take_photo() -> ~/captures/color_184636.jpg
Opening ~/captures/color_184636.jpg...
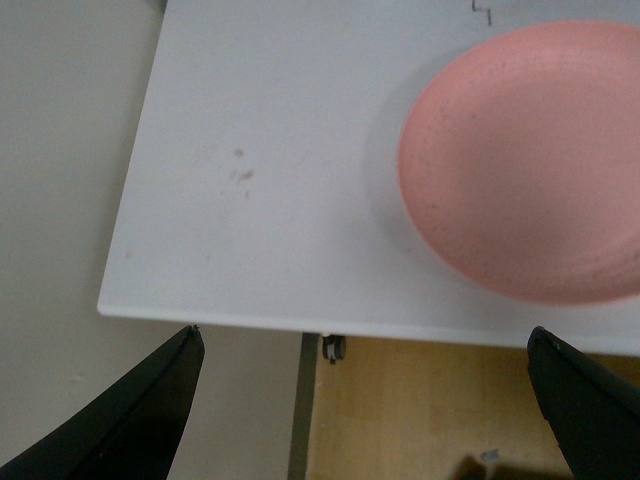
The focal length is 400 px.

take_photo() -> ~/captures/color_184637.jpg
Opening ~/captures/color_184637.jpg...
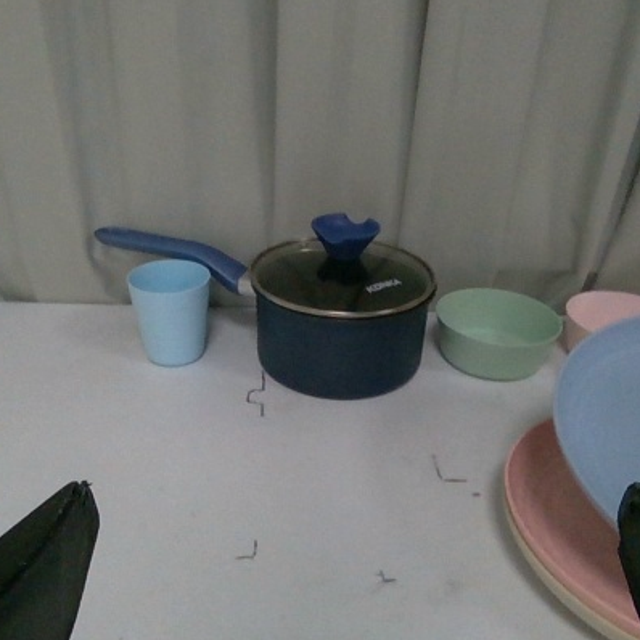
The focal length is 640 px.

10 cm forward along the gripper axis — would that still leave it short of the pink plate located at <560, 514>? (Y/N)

Y

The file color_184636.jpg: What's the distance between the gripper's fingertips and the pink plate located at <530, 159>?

about 28.0 cm

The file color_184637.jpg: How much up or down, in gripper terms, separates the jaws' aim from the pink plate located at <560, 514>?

24.3 cm down

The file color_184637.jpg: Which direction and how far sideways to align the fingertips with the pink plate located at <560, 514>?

17.8 cm right

